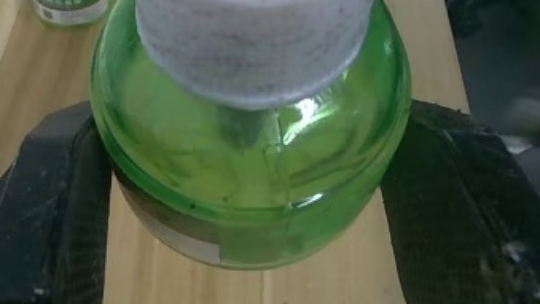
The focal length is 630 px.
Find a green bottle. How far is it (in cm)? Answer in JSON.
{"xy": [249, 123], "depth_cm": 6.8}
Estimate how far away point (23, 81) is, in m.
0.313
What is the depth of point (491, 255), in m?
0.063
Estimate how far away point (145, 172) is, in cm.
7.6
